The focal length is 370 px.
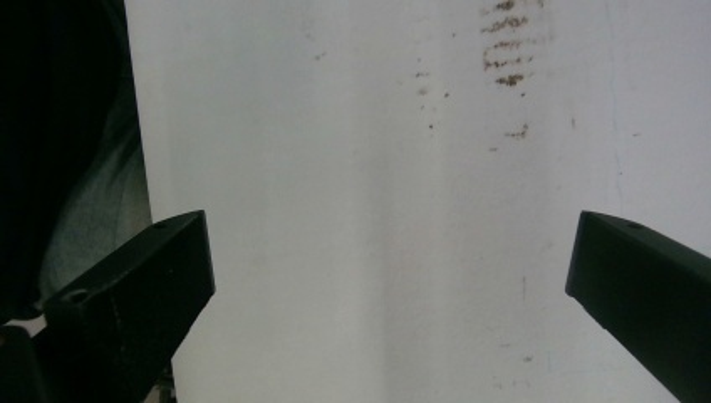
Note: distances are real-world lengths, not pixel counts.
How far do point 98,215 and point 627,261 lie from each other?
365mm

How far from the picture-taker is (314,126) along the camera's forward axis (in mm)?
230

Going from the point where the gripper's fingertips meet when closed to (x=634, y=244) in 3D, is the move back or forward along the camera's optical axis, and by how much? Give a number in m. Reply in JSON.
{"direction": "back", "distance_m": 0.037}

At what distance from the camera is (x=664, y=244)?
0.073m

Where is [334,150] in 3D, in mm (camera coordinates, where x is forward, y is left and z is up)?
(230, 13, 32)

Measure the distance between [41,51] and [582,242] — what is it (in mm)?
378

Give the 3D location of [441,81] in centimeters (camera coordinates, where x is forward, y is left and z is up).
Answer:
(22.5, -5.4, 7.4)

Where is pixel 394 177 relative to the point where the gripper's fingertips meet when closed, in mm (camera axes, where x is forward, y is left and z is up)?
(117, -16, 22)

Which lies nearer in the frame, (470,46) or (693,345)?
(693,345)

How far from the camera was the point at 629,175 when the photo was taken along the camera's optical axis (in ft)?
0.729

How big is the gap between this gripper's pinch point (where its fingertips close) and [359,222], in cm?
12.0

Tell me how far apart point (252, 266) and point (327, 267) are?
49 millimetres

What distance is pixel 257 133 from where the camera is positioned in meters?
0.232

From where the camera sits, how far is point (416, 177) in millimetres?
229

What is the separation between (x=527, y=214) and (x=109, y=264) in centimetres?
22.1

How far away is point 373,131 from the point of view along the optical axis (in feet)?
0.750

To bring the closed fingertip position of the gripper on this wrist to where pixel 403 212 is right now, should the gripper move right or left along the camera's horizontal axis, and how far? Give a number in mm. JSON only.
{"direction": "right", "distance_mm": 22}

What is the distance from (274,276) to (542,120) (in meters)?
0.195

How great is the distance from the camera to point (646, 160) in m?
0.221

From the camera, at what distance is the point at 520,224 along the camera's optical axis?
0.227 meters

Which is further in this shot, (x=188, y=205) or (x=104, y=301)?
(x=188, y=205)

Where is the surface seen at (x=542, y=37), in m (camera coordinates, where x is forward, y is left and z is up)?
(0.220, -0.114, 0.099)

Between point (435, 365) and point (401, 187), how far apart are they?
4.61 inches

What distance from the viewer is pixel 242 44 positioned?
0.230m

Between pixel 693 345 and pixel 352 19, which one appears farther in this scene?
pixel 352 19
